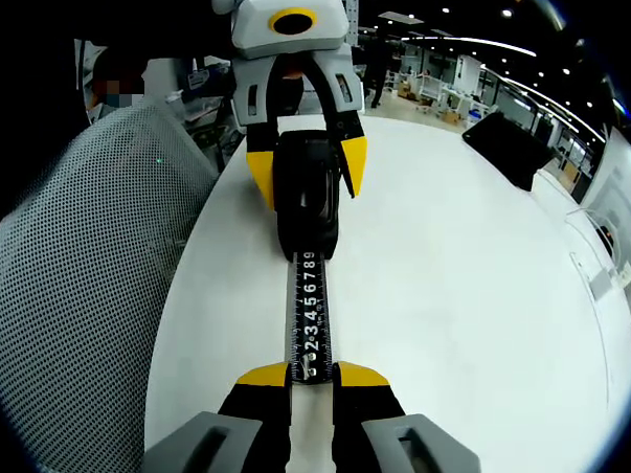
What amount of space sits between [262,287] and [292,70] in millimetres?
188

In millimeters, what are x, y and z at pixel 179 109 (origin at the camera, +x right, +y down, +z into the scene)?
(-683, -666, 837)

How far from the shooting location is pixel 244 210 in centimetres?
22.0

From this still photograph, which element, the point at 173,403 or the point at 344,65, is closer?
the point at 173,403

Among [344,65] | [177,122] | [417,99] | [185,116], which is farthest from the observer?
[417,99]

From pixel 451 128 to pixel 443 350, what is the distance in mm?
3946

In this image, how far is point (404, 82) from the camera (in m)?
3.350

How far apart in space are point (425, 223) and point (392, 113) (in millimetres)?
3453

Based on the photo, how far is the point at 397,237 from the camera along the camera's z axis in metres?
0.195

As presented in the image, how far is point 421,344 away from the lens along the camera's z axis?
0.415 ft

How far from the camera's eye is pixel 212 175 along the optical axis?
0.285 m

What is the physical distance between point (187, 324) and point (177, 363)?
0.031m

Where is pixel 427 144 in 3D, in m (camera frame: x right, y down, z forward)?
(0.220, -0.185, 0.373)

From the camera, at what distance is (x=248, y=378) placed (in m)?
0.077

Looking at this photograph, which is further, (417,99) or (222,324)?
(417,99)

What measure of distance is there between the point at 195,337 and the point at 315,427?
10.0cm

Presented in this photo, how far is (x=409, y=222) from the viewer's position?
0.686 feet

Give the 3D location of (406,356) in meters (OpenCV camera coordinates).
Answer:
(0.061, 0.078, 0.121)

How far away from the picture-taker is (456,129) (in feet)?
9.397

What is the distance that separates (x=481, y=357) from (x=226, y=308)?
0.198 m

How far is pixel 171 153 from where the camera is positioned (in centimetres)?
21.6

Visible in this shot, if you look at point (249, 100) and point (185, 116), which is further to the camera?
point (185, 116)

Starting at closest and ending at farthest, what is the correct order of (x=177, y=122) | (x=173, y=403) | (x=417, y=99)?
(x=173, y=403)
(x=177, y=122)
(x=417, y=99)
